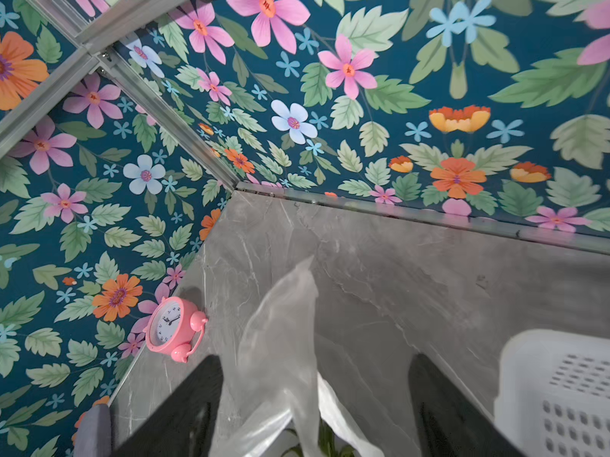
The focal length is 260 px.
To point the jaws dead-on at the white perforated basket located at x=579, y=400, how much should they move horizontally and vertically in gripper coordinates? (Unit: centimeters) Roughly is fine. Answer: right: 27 cm; down: 18 cm
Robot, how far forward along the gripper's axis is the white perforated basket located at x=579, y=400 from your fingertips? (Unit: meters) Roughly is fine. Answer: 0.10 m
